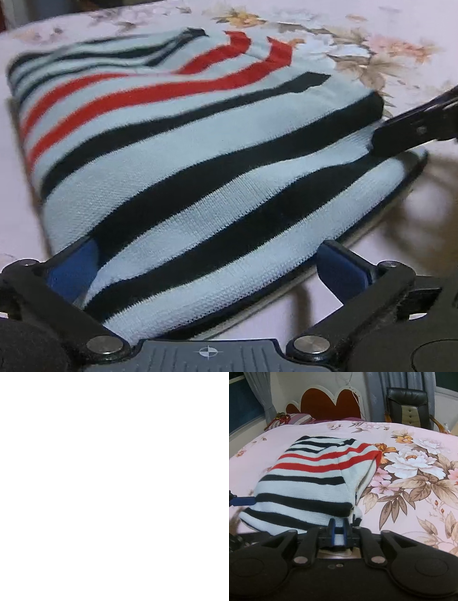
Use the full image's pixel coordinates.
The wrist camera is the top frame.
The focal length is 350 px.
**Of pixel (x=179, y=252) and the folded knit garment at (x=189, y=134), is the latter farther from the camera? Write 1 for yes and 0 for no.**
1

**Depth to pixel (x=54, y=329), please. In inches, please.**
From where the picture was taken, pixel (x=54, y=329) is about 2.7 inches away.

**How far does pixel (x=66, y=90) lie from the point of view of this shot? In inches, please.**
The z-distance from the camera to pixel (x=66, y=90) is 8.5 inches.

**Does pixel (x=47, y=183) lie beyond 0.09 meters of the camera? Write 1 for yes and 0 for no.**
1

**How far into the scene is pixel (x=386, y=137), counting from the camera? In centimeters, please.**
Pixel (x=386, y=137) sits 17.8 centimeters from the camera.

